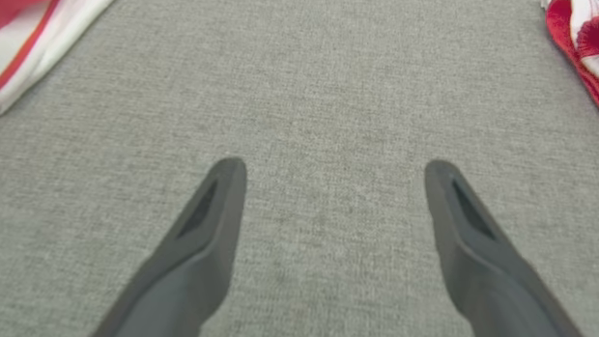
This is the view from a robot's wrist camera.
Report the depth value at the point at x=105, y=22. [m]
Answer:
0.238 meters
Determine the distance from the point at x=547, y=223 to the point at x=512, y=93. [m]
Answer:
0.068 meters
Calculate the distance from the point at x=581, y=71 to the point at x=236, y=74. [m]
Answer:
0.157 meters
